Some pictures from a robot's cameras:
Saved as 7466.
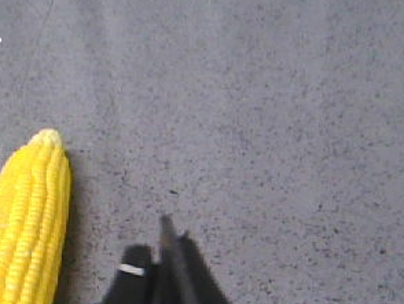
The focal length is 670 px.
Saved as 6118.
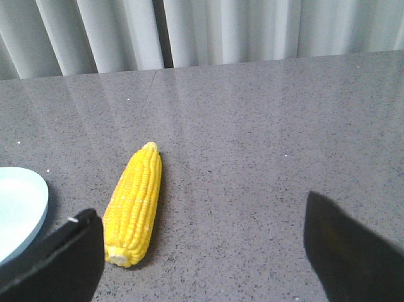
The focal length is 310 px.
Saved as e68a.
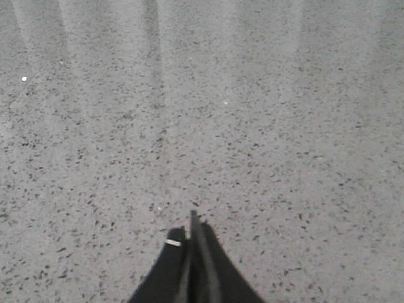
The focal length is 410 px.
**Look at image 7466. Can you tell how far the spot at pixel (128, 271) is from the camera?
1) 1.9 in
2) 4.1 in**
2)

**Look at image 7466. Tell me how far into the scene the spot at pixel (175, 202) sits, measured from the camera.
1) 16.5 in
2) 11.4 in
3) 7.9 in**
1)

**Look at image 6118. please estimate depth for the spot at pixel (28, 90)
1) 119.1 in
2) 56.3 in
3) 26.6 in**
3)

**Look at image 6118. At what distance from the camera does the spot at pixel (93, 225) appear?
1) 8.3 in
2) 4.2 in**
2)

